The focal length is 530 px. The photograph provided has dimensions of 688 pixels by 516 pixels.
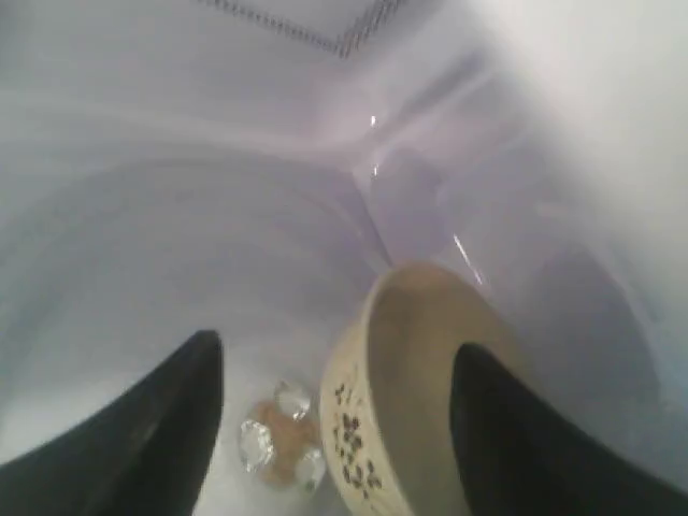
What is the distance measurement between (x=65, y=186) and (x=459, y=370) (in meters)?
0.16

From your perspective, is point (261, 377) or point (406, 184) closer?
point (261, 377)

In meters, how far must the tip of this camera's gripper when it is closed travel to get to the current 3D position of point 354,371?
0.06

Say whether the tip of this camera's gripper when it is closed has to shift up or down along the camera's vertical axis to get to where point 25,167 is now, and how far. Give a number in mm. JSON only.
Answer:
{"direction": "up", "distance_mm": 57}

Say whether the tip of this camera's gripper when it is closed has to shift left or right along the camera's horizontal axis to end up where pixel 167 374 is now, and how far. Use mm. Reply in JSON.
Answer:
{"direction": "left", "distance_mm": 30}

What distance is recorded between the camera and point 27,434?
0.513 feet

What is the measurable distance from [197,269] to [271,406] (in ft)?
0.21

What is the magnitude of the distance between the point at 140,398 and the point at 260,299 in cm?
15.3

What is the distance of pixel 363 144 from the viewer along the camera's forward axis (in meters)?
0.31

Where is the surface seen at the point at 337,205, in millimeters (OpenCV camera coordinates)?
(-3, -18, 308)

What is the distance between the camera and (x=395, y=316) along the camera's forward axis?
0.23m

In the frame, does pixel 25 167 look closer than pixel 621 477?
No

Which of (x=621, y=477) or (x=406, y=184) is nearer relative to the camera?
(x=621, y=477)

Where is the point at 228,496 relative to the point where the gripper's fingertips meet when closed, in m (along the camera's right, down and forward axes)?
(-0.039, 0.058, 0.065)

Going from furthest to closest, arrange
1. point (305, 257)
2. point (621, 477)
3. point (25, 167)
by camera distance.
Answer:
point (305, 257) → point (25, 167) → point (621, 477)

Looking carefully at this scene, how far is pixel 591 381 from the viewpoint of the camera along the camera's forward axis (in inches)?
10.46

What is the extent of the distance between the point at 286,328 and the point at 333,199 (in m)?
0.10

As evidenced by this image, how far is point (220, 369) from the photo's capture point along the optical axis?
0.11 m

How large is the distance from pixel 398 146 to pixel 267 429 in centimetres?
17.0

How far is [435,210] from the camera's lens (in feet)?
1.00

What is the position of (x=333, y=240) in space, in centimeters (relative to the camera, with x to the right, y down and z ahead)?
(-0.5, 0.2, 29.3)

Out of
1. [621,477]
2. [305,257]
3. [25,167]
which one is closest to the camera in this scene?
[621,477]

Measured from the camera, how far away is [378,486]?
16.6 cm

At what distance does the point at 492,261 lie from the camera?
0.948 feet

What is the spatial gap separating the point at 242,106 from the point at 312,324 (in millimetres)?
110

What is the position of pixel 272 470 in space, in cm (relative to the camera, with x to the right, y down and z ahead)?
(-2.6, 8.6, 19.7)

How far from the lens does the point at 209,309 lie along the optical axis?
0.22m
